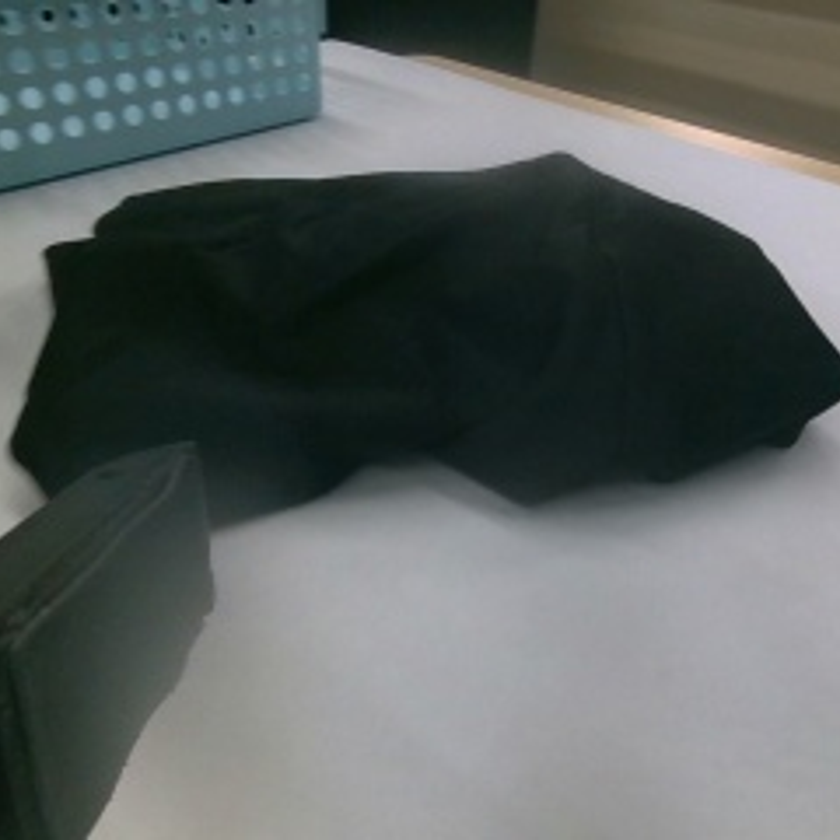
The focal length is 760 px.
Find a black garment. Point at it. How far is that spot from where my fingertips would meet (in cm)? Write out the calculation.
Where the fingertips would meet: pixel (555, 463), depth ≈ 11.2 cm
Black garment: pixel (509, 323), depth ≈ 21.1 cm
Forward = object depth - fingertip depth = 21.1 - 11.2 = 9.9 cm
Right of the fingertips ≈ -0.5 cm
Down from the fingertips ≈ -3.3 cm
Distance = √(forward² + right² + down²) = √(9.9² + (-0.5)² + (-3.3)²) = 10.4 cm
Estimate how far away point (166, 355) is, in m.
0.213
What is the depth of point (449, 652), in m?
0.169
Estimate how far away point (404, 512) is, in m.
0.202
